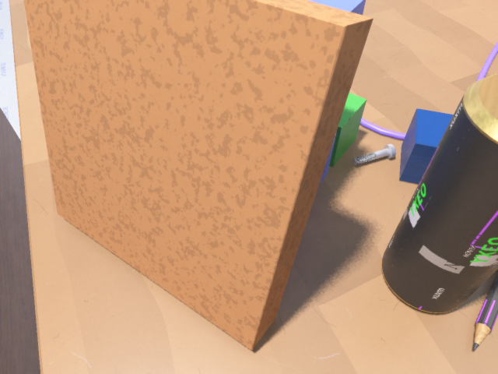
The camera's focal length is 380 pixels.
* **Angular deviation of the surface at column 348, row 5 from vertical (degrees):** 90
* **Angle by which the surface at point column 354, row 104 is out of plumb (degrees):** 90
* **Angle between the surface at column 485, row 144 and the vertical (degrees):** 0
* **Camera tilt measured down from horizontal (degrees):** 49
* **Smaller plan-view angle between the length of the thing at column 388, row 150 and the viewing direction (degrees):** 69
